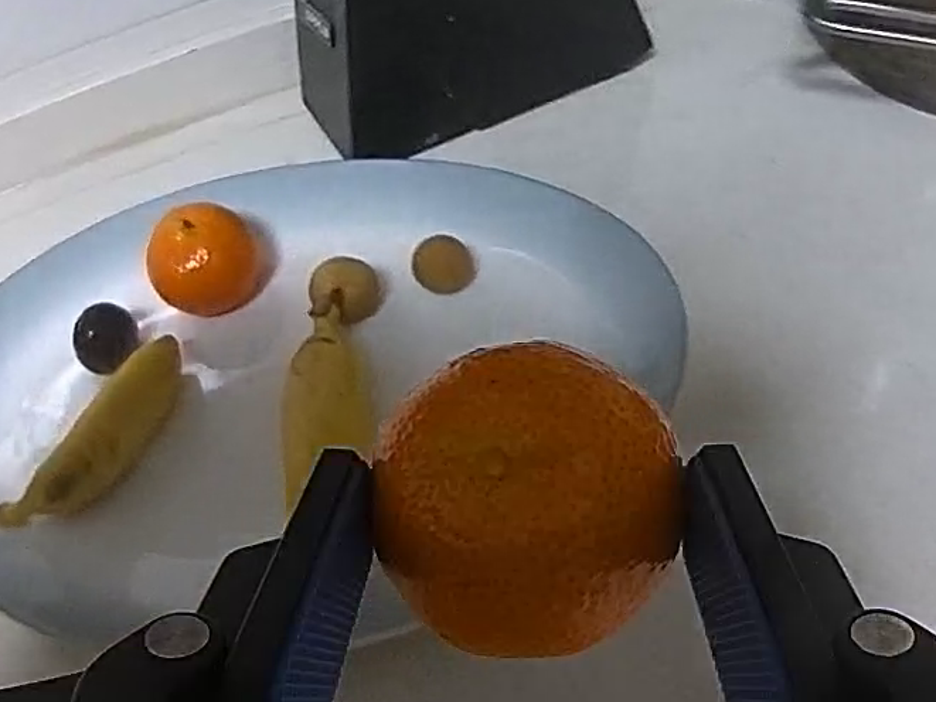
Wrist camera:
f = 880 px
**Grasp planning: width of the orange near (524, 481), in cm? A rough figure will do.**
Roughly 4 centimeters

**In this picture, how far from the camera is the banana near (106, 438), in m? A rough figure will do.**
Roughly 0.28 meters

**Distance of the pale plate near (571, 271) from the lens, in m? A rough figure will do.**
Roughly 0.34 meters

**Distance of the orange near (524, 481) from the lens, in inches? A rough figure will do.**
Roughly 4 inches

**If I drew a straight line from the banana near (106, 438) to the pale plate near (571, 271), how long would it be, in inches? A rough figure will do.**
Roughly 7 inches

